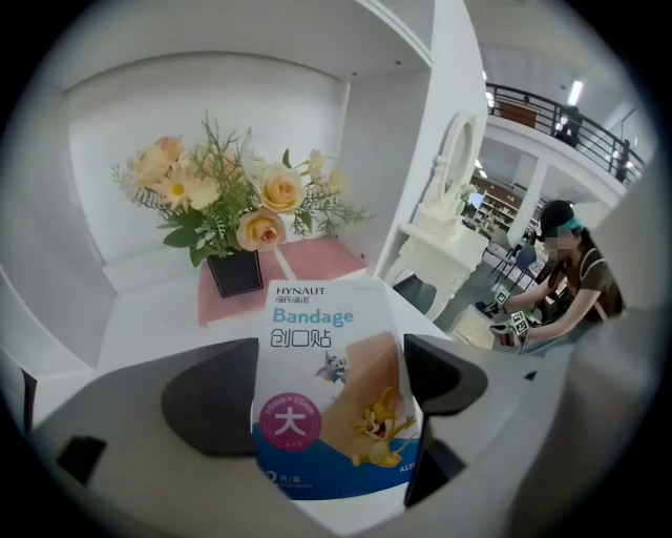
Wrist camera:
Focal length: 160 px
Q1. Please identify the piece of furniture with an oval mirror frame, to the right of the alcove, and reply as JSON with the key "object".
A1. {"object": "white dressing table"}

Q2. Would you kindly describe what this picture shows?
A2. A gripper holds a bandage box with cartoon characters on it in front of a potted flower arrangement in a white alcove, while a person wearing a dark cap sits in the room to the right.

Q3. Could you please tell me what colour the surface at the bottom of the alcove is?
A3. White

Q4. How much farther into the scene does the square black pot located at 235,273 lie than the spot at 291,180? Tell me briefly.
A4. Roughly 13.8 centimeters.

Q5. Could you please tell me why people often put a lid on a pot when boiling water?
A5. A lid traps heat, so the water boils faster and uses less energy.

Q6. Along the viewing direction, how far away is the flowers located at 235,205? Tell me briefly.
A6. Somewhere near 10.6 centimeters.

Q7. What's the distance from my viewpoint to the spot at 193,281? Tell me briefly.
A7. Around 30.7 centimeters.

